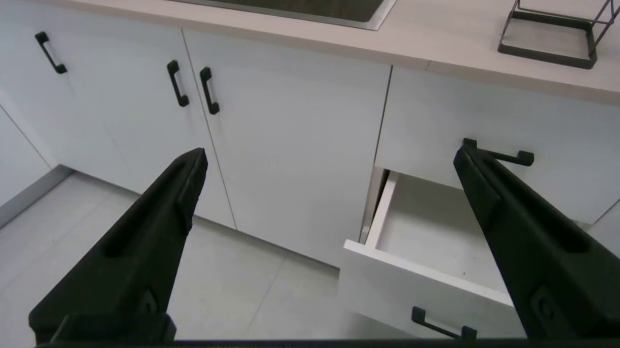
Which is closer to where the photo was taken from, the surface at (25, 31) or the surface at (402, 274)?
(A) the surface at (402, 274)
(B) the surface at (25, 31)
A
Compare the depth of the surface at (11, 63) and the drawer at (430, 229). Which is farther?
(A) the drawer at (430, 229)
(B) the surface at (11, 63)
B
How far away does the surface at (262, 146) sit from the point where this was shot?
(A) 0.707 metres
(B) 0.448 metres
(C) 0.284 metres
A
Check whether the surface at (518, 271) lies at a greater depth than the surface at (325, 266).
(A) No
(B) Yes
A
